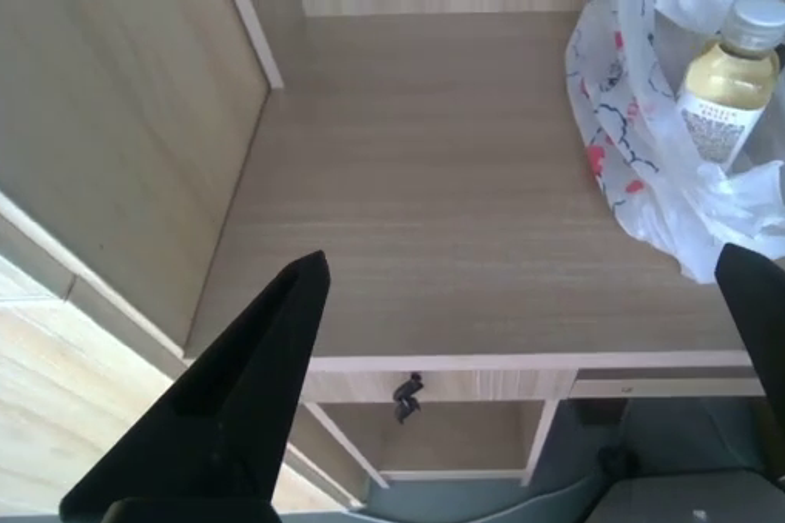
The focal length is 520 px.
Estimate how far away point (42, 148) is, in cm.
26.8
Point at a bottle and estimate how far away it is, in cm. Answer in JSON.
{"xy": [731, 76], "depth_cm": 34.4}
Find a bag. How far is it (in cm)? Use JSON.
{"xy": [708, 195], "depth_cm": 32.9}
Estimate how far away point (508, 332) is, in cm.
39.5
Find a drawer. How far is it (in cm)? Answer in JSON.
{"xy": [451, 384], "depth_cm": 47.2}
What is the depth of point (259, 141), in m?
0.515
